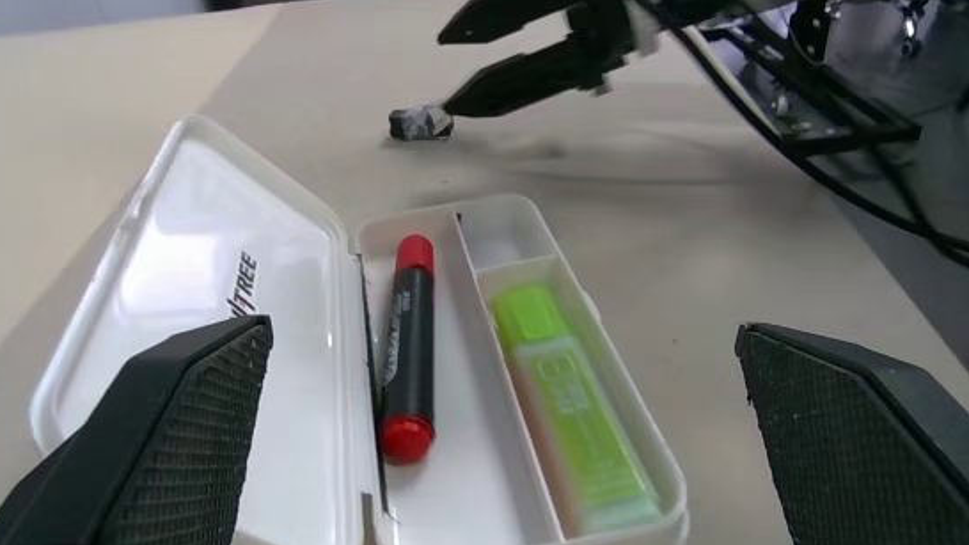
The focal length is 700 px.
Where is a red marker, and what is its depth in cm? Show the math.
Position in the image: (407, 384)
Endpoints: (387, 348), (432, 348)
Size in the image = 432 - 387 = 45 px
Real size ≈ 1.5 cm
Distance = focal length × real size / size in the image = 700 × 1.5 / 45 = 23.3 cm
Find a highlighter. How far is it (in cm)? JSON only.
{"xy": [598, 483], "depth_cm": 19.5}
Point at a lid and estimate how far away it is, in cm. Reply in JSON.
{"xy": [220, 238], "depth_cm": 24.4}
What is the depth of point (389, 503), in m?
0.210
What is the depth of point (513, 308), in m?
0.262
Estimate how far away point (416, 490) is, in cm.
21.3
